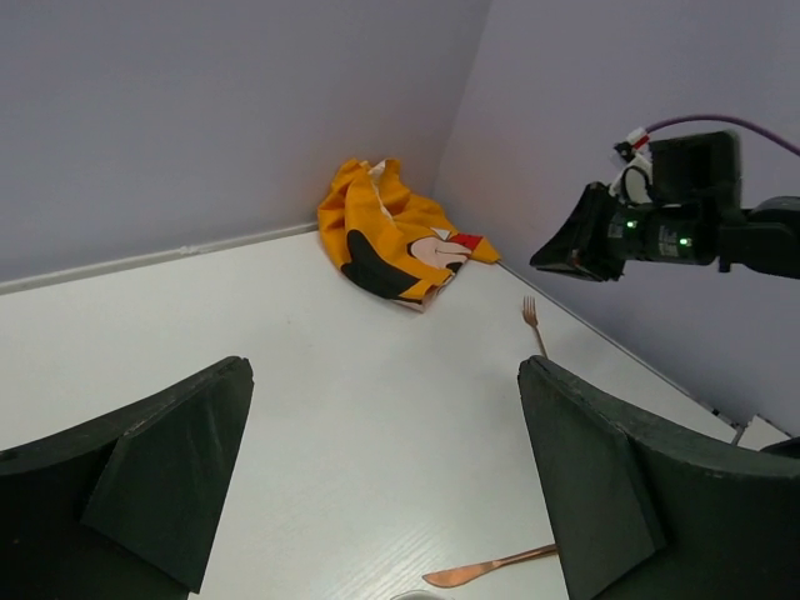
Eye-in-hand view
Is the slender copper-coloured metal utensil handle at (459, 575) on the gripper's right or left side?
=> right
Give the depth of the slender copper-coloured metal utensil handle at (459, 575) relative to the camera.
=> 17.6 inches
